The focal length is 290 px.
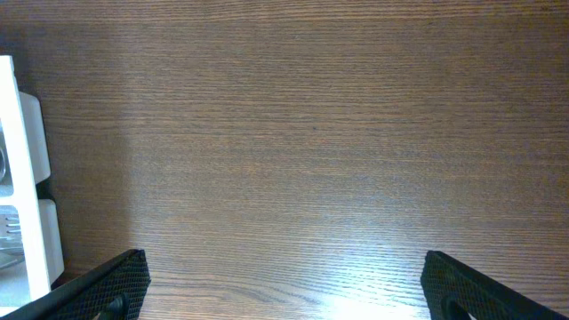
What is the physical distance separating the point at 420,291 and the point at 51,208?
37.5 cm

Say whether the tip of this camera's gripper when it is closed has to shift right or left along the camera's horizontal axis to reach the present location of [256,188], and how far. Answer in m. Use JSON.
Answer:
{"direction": "left", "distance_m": 0.024}

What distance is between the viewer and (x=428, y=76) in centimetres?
25.7

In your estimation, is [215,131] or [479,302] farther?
[215,131]

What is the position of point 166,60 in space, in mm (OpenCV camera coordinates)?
(-108, -93, 269)

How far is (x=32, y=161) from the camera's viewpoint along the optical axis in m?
0.258

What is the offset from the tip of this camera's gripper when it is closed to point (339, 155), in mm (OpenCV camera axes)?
(54, -38, 176)

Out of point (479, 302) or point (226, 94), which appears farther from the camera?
point (226, 94)

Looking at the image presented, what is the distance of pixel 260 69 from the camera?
265mm

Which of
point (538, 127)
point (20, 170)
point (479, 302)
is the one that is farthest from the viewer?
point (538, 127)

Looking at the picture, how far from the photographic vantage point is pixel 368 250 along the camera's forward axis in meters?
0.281

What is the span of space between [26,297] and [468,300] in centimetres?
35.6

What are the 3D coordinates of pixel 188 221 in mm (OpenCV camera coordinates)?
(-93, 63, 289)

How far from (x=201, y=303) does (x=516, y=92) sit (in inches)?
14.28

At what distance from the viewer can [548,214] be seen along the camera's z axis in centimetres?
26.6

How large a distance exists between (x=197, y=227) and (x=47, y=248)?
0.460ft

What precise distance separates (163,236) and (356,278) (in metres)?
0.199

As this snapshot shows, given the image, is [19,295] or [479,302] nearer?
[479,302]

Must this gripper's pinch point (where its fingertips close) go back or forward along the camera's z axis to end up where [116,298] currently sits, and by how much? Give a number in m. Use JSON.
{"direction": "back", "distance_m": 0.017}

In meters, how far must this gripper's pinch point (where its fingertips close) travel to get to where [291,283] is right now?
0.215

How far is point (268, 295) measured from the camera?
0.293 metres

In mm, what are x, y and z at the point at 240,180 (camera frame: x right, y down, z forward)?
(-40, 21, 280)

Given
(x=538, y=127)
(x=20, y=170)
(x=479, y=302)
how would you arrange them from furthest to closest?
(x=538, y=127), (x=20, y=170), (x=479, y=302)

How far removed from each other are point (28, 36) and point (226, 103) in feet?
0.662

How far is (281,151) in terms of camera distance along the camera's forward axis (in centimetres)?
27.4

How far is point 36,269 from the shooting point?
248mm

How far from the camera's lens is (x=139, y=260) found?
3.54 inches
